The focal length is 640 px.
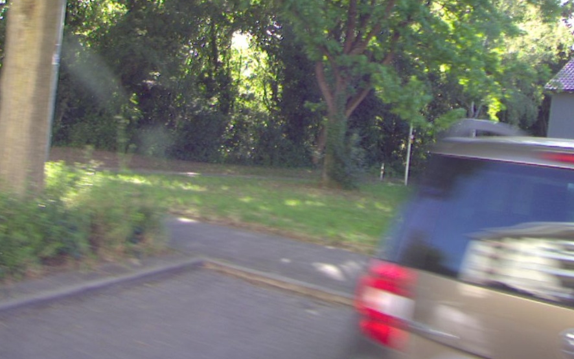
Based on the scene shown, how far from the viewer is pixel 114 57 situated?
69.6ft

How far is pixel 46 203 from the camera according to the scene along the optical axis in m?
5.88

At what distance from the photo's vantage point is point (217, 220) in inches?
382

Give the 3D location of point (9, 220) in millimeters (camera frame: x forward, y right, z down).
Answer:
(5331, -2398, 336)

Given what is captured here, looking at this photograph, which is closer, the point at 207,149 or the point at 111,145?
the point at 111,145

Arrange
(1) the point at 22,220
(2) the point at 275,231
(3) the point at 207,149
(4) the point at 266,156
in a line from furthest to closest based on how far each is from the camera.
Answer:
(4) the point at 266,156 → (3) the point at 207,149 → (2) the point at 275,231 → (1) the point at 22,220

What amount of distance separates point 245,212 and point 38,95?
455 centimetres

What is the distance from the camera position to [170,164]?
74.6 ft

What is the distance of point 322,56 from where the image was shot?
59.9 feet

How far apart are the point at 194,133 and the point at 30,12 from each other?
18830mm

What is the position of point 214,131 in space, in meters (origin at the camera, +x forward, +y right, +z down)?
(25.64, -3.02, -1.86)

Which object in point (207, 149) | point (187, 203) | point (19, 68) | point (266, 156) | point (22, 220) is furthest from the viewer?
point (266, 156)

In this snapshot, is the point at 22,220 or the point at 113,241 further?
the point at 113,241

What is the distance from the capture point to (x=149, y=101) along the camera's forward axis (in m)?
31.0

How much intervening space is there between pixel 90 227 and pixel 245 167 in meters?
21.0

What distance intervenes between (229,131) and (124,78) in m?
6.42

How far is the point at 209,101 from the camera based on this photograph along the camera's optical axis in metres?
30.4

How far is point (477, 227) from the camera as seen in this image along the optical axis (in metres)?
2.11

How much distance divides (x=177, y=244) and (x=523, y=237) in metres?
5.51

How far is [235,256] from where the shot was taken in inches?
284

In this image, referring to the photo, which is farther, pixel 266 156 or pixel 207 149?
pixel 266 156

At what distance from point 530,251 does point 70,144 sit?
19.8 metres

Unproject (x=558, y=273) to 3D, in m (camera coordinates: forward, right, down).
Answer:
(3.51, 1.40, 0.47)
